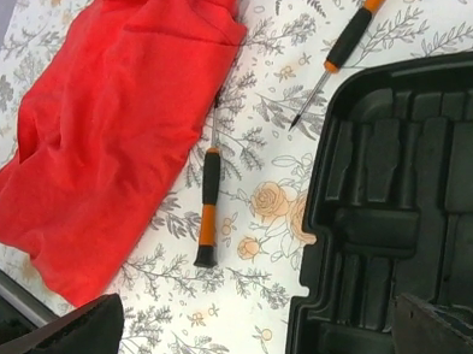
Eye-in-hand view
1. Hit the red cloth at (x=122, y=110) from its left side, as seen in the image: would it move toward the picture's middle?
yes
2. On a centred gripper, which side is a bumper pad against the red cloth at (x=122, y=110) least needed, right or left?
right
